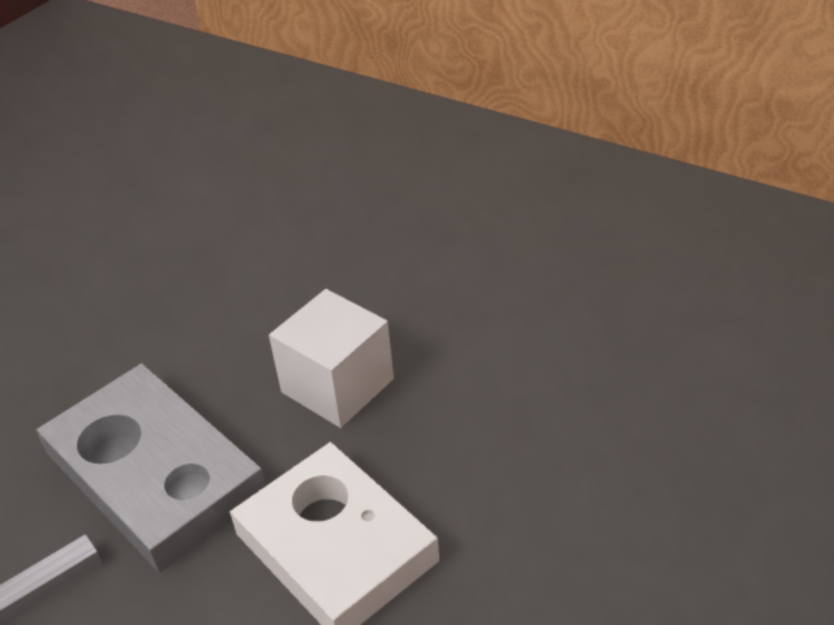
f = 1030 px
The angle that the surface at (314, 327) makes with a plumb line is 90 deg.
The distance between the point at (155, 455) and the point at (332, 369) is 10.7 centimeters.
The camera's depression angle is 43 deg.
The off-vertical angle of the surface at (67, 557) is 90 deg.
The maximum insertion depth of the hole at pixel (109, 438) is 1.9 centimeters.
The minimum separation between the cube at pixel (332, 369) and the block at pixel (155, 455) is 5.2 centimeters.
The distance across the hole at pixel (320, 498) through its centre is 3.0 centimeters.
